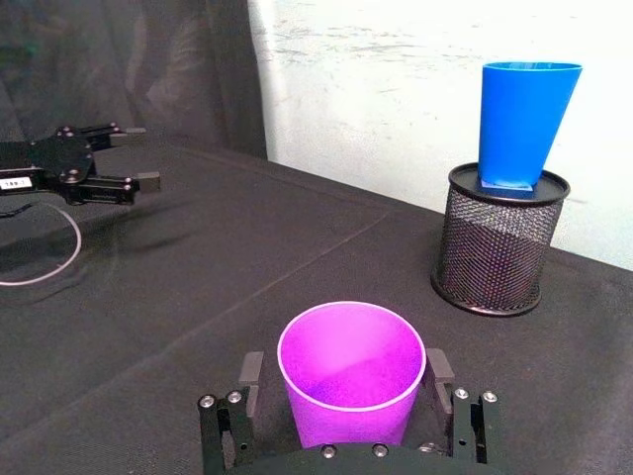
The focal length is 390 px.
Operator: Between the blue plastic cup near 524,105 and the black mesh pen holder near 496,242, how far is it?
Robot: 95 millimeters.
